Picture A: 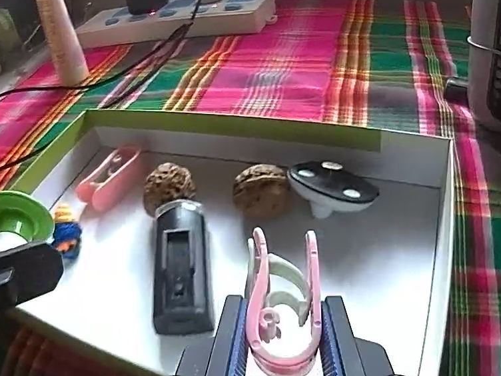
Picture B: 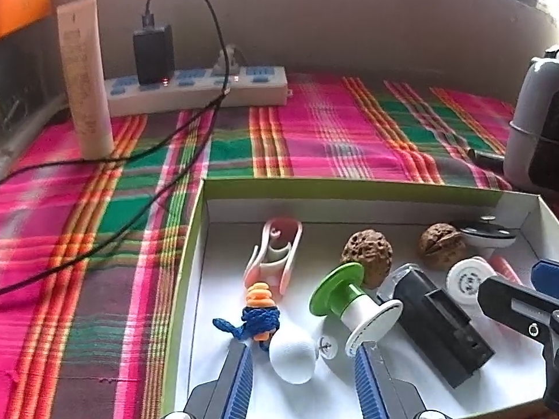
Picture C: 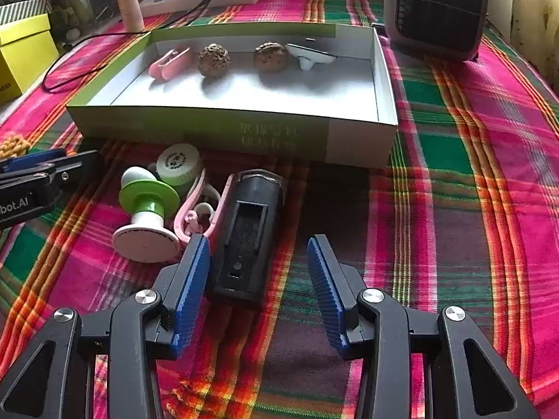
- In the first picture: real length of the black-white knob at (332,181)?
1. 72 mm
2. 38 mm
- 2. 38 mm
